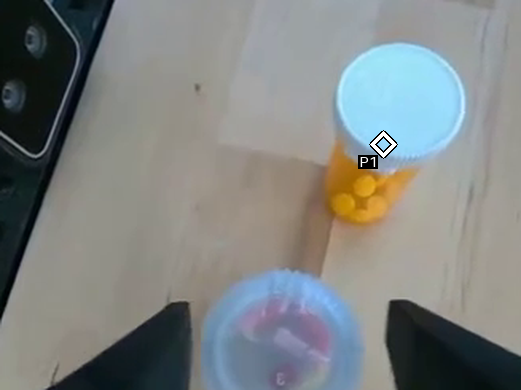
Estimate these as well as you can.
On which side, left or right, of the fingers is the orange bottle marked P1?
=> Right, no doubt.
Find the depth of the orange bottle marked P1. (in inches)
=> Somewhere near 4.1 inches.
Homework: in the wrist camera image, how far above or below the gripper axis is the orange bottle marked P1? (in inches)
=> Offset is 1.4 inches up.
